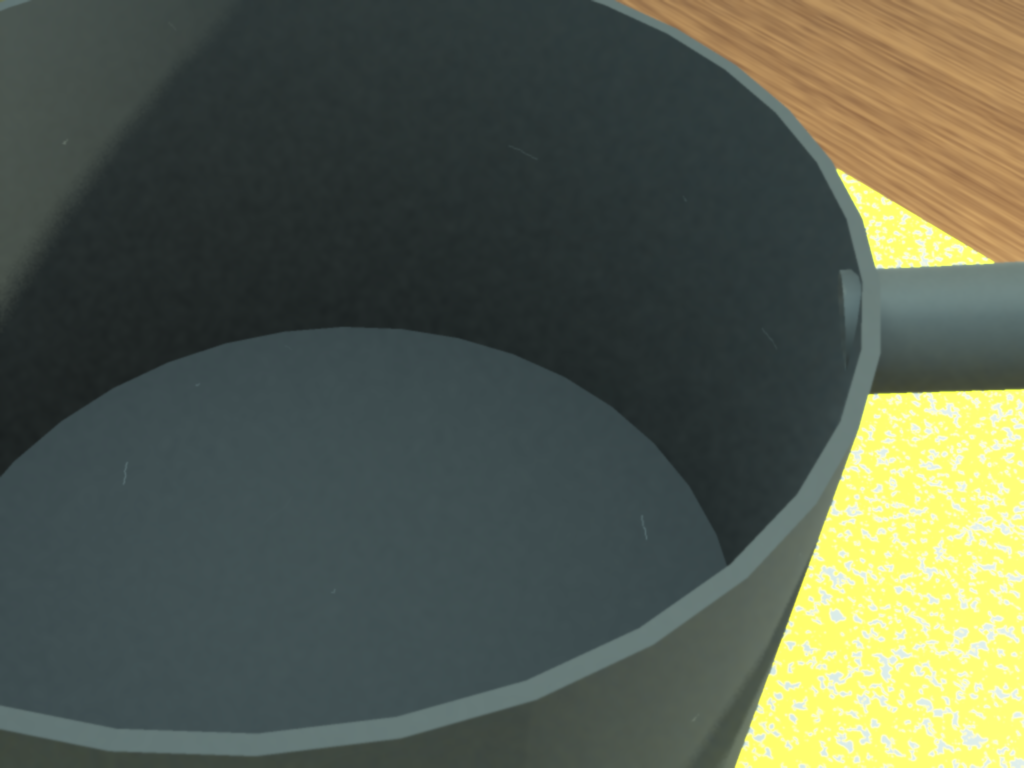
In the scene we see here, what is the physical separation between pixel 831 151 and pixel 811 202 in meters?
1.430

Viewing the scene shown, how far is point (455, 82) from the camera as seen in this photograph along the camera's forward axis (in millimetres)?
315

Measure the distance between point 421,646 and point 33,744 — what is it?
145 millimetres

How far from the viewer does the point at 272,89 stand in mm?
318

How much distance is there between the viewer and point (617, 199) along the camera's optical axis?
313mm

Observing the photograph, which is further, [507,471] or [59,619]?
[507,471]

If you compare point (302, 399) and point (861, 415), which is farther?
point (302, 399)

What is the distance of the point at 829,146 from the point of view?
1.627 m

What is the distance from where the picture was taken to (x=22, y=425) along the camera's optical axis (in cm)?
33.3

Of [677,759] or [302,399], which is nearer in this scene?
[677,759]

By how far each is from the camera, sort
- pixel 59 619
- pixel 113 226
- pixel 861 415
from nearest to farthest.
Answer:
pixel 861 415 < pixel 59 619 < pixel 113 226

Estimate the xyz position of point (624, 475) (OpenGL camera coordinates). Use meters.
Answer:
(0.029, -0.023, -0.338)

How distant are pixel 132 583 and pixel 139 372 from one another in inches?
2.72

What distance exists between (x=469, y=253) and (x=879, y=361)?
0.150m

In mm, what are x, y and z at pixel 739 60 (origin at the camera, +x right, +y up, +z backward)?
(301, 428, -1758)

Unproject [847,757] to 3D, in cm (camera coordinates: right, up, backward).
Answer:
(7.3, -8.1, -28.9)

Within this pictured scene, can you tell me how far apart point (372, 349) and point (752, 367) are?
12.0 centimetres

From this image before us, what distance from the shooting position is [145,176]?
0.321 metres

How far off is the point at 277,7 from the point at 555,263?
0.302ft

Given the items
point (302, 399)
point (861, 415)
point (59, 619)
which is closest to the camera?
point (861, 415)

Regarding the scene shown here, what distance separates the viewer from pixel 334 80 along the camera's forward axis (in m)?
0.319

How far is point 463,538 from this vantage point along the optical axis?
12.69 inches

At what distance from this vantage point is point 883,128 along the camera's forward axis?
5.439ft
